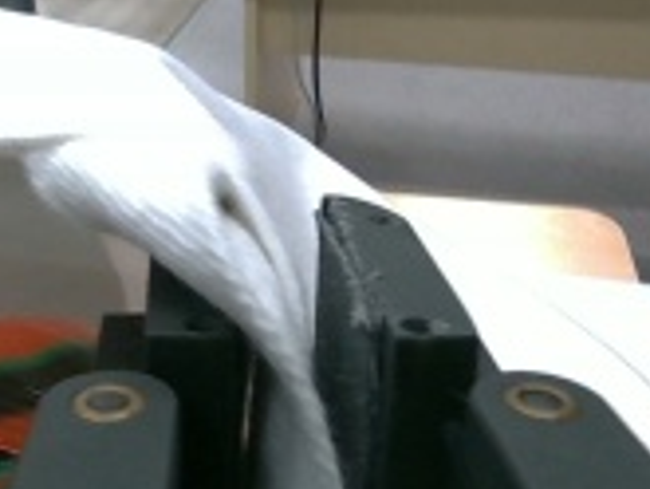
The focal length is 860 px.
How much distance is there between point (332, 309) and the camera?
0.297 ft

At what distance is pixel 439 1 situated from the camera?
1522mm

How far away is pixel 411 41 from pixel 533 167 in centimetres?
58.4

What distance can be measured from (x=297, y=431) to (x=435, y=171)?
6.325 feet

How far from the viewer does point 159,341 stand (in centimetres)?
7.8

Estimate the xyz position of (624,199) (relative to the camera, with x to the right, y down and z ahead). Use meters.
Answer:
(0.630, -0.096, 1.907)

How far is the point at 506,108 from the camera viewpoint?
7.478ft

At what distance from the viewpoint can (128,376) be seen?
0.07 m

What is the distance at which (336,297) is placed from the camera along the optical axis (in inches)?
3.55

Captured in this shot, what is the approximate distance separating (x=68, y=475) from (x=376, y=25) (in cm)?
155.0

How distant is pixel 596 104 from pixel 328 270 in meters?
2.34

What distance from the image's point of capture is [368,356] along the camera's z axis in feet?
0.26

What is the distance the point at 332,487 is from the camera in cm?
8.4

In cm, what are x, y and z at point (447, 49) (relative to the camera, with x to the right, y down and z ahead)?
(21.4, -35.0, 157.1)

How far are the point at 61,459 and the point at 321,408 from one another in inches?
1.22

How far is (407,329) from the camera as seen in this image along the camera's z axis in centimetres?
8.0

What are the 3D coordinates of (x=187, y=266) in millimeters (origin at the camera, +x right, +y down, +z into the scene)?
(-14, 2, 83)
